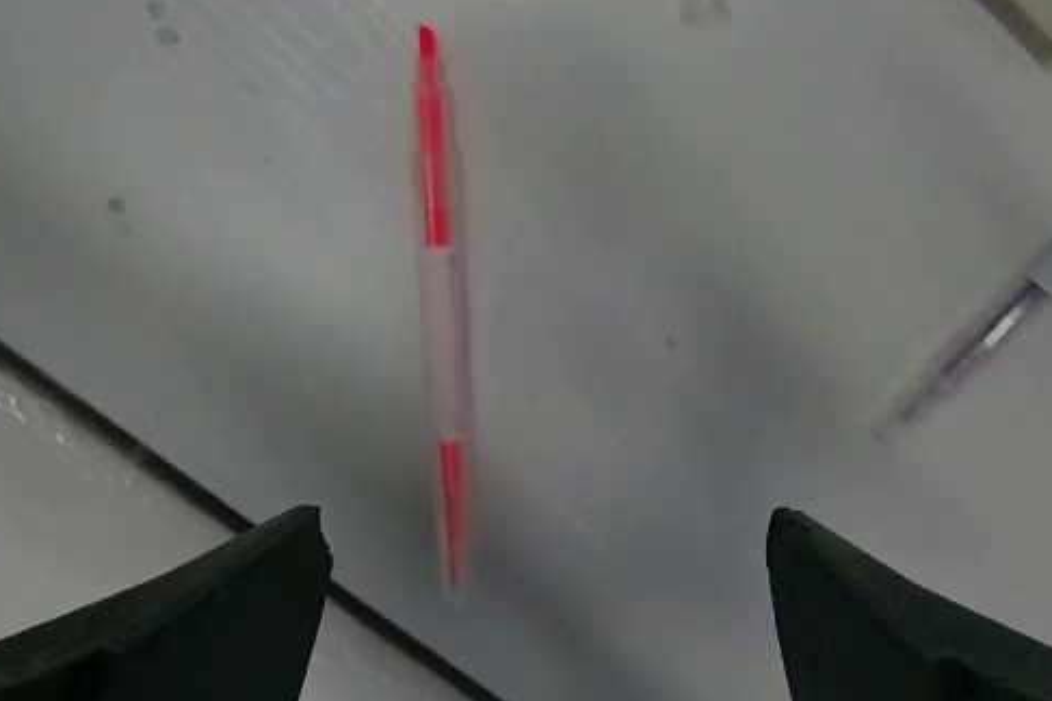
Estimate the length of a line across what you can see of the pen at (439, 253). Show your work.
True size: about 13.5 cm
Edges: (423, 26), (463, 570)
Size in pixels = sqrt((463 - 423)^2 + (570 - 26)^2) = 545 px
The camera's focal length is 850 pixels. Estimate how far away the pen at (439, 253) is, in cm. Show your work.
Depth = focal length * true size / size in pixels = 850 * 13.5 / 545 = 21.1 cm
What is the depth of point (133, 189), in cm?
18.6
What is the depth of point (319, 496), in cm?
22.0
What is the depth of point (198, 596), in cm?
10.1
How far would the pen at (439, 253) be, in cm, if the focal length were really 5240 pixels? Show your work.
Depth = focal length * true size / size in pixels = 5240 * 13.5 / 545 = 129.8 cm
